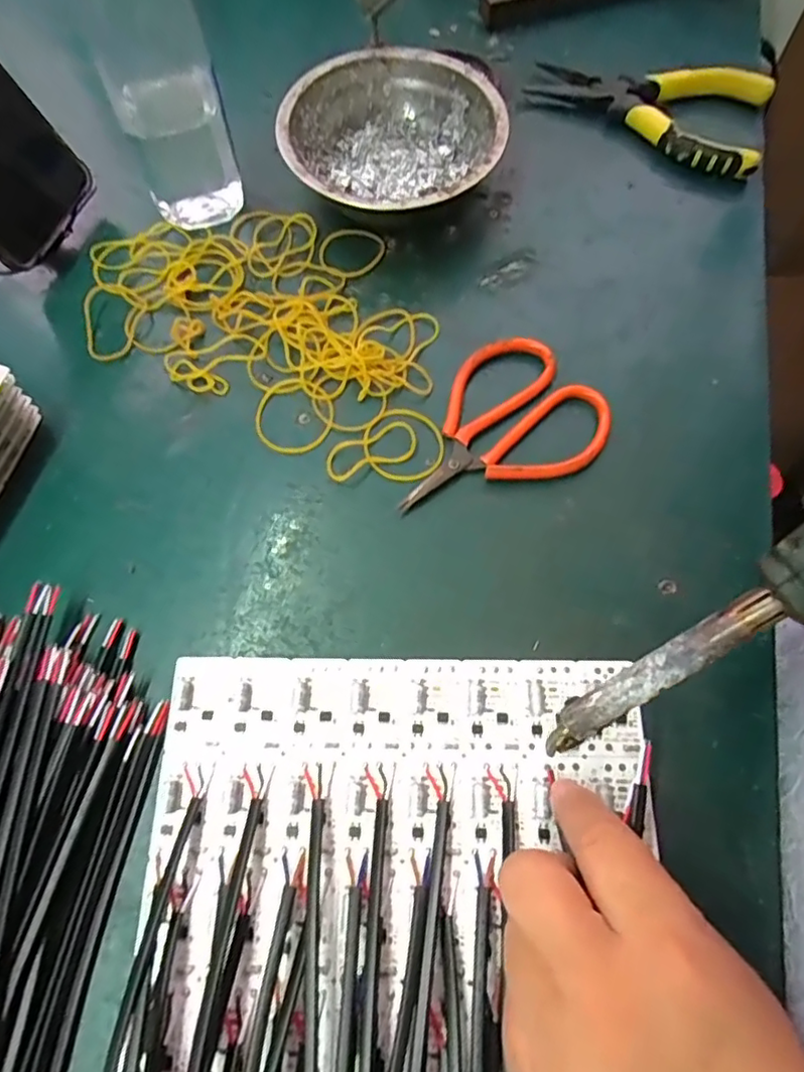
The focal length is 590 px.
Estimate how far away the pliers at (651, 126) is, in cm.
36.8
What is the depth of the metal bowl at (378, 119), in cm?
34.8
